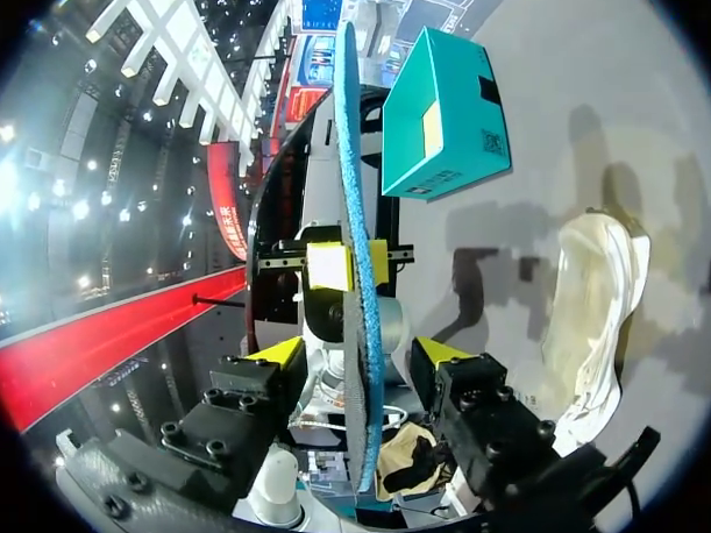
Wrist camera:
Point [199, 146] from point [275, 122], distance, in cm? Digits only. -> 228.3
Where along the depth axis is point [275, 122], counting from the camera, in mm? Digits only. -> 5916
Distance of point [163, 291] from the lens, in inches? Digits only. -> 186.8
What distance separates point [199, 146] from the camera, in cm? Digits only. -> 519.9
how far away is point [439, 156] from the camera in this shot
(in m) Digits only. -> 0.342
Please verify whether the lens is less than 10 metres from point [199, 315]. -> yes
